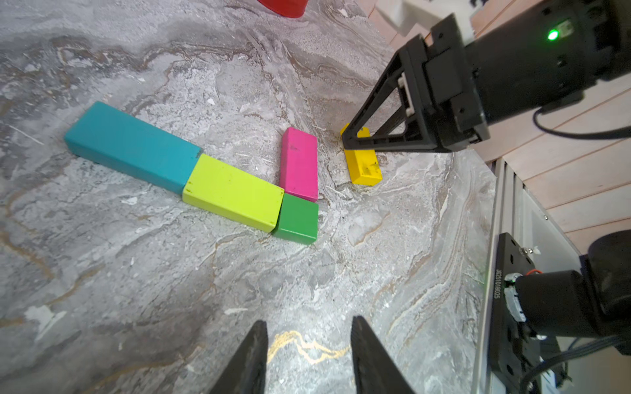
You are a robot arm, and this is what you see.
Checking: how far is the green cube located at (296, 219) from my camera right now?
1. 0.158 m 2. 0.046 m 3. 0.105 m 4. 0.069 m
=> 1
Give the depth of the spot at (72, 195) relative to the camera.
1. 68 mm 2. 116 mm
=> 2
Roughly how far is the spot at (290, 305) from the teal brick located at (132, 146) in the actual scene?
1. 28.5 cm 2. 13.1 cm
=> 2
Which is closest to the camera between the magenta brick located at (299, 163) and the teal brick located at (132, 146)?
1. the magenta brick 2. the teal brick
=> 2
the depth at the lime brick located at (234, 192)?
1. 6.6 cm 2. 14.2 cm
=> 2
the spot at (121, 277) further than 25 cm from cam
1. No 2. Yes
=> 1
